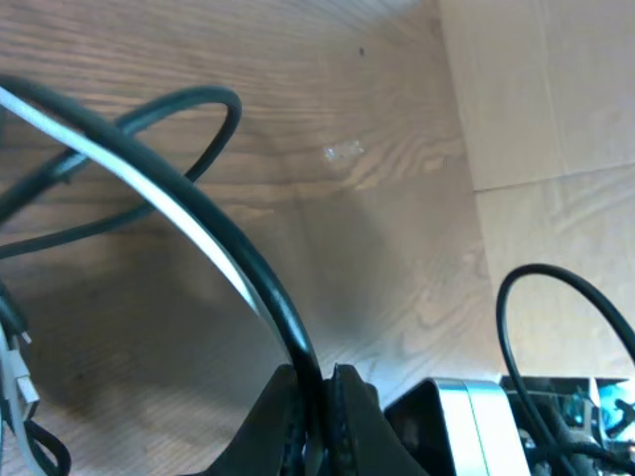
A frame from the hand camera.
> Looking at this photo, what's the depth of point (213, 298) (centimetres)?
About 29 cm.
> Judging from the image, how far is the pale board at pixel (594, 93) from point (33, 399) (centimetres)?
About 89 cm.
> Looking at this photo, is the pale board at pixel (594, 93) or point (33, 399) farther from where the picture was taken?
The farther one is the pale board at pixel (594, 93).
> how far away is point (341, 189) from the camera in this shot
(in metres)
Somewhere near 0.45 m.
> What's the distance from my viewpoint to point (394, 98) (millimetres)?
About 603 mm from the camera.
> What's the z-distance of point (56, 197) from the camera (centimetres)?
22 cm from the camera.
